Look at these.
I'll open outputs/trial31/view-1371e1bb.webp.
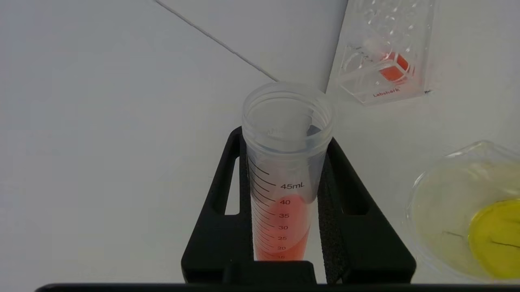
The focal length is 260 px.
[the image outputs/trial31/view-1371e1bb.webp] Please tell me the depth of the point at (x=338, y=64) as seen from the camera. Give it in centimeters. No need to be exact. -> 49 cm
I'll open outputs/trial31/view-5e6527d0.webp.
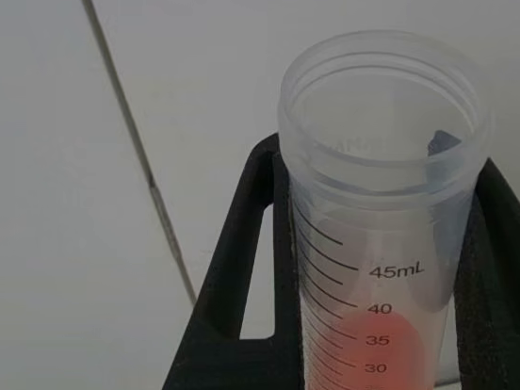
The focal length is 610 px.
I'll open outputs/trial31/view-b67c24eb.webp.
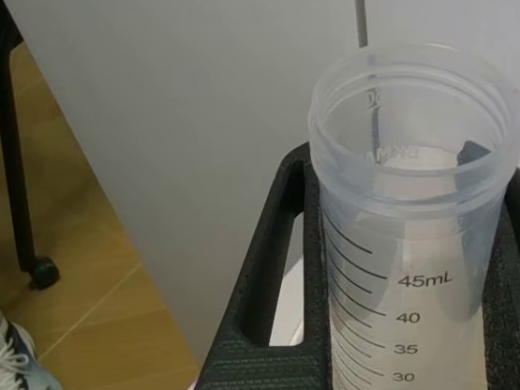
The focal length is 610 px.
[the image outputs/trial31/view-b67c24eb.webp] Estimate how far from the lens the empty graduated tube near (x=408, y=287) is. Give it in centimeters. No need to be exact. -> 10 cm
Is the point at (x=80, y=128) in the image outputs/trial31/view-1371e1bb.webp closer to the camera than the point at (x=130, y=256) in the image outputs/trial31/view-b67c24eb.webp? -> yep
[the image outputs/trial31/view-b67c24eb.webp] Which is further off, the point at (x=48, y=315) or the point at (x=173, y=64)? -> the point at (x=48, y=315)
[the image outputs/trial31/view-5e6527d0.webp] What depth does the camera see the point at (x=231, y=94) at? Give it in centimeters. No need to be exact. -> 29 cm
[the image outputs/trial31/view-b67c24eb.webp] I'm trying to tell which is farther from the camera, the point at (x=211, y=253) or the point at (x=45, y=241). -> the point at (x=45, y=241)
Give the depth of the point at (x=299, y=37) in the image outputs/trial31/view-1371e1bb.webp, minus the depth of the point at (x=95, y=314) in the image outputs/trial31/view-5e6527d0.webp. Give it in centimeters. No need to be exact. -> 12 cm
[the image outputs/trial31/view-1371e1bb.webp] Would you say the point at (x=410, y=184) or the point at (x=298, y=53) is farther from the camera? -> the point at (x=298, y=53)
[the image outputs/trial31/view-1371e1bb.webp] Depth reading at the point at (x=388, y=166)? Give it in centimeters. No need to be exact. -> 34 cm
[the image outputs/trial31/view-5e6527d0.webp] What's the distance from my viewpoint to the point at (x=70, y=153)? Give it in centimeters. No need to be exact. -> 30 cm
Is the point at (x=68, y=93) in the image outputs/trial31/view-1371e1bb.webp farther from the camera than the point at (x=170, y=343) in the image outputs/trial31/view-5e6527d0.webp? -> nope
